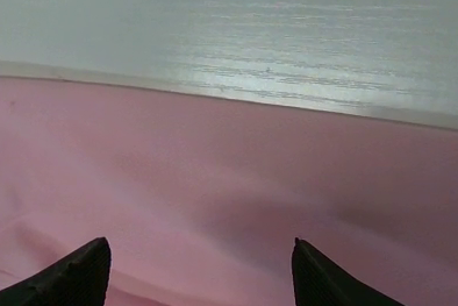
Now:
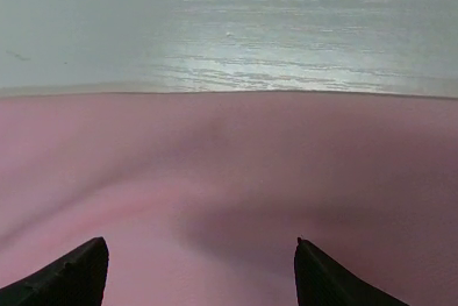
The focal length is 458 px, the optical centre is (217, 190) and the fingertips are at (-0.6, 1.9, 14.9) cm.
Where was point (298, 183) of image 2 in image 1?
[307, 185]
